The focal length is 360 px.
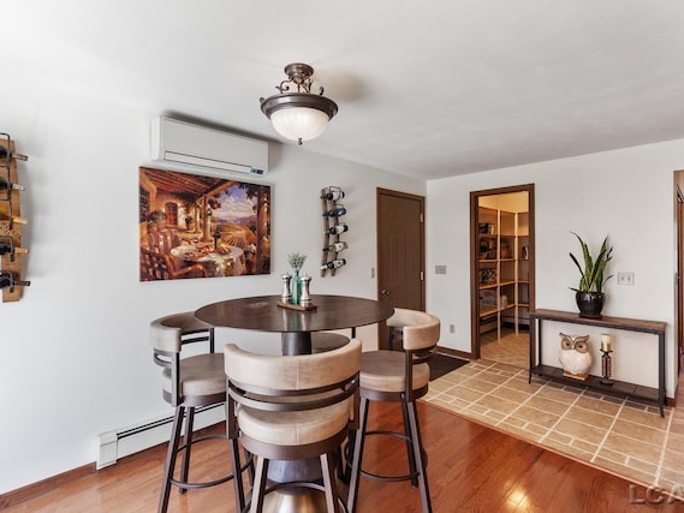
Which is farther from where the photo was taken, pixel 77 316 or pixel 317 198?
pixel 317 198

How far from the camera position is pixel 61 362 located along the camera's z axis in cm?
202

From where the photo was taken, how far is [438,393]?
11.1 feet

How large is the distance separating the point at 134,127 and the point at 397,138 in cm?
197

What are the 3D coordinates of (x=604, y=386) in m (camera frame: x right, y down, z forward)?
(2.35, 1.17, 3.32)

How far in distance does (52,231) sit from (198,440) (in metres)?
1.43

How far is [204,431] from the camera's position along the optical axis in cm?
261

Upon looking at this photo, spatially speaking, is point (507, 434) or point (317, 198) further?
point (317, 198)

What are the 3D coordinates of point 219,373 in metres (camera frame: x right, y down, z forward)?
(-0.60, 0.57, 1.75)

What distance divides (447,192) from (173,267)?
345cm

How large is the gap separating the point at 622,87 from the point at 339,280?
2.53 m

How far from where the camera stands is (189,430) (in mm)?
1697

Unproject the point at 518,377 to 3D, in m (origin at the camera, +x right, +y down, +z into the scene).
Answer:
(1.83, 1.26, 3.81)

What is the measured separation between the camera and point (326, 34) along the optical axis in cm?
156

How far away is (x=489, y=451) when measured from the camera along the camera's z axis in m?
2.43

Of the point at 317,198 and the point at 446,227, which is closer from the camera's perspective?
the point at 317,198

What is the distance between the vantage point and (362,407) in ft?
5.75

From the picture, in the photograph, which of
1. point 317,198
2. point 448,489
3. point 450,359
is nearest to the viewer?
point 448,489

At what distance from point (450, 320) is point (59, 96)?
14.3 ft

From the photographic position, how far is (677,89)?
86.1 inches

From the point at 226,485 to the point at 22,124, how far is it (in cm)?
231

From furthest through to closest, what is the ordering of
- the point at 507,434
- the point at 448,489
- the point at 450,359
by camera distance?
the point at 450,359
the point at 507,434
the point at 448,489

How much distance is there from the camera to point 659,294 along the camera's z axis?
3.24 m
